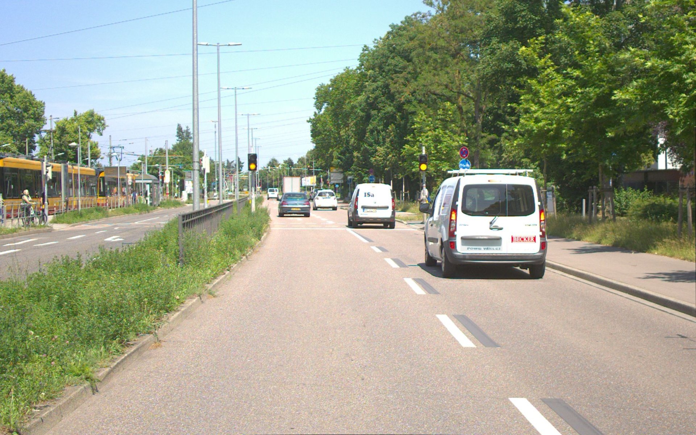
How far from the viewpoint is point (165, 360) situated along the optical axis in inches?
432

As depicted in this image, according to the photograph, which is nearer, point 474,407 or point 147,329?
point 474,407

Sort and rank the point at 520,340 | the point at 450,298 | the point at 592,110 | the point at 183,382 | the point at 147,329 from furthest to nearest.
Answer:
the point at 592,110
the point at 450,298
the point at 520,340
the point at 147,329
the point at 183,382

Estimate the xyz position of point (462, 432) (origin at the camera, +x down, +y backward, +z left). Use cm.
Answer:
(139, -792, -74)

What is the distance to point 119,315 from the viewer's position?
10.9 meters

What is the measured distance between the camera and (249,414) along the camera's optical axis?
8.43m

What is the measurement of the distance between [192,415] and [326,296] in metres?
9.16

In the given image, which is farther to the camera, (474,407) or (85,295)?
(85,295)

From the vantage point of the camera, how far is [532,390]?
9633 mm

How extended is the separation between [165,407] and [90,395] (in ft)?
1.74

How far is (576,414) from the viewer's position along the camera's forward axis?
8576mm

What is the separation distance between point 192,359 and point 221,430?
330cm

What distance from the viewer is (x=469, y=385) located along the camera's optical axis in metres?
9.96

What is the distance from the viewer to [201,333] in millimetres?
13032

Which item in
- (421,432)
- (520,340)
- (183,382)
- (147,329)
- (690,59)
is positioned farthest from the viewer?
(690,59)

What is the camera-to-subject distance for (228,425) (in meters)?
8.18

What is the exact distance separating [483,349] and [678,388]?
260 cm

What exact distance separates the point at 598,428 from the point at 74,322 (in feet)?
17.6

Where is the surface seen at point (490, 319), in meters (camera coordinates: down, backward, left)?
(1.25, -14.74, -1.72)

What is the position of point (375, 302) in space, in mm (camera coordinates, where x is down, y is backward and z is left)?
(1190, -16634, -401)

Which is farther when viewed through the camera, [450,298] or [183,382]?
[450,298]

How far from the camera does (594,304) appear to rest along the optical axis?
16840 mm

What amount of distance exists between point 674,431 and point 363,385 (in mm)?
2636
